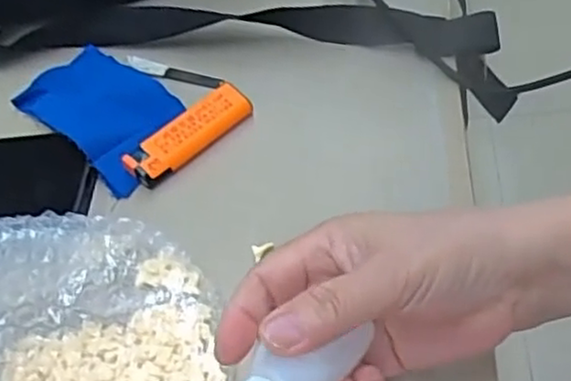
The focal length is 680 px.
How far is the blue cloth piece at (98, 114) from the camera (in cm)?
42.5
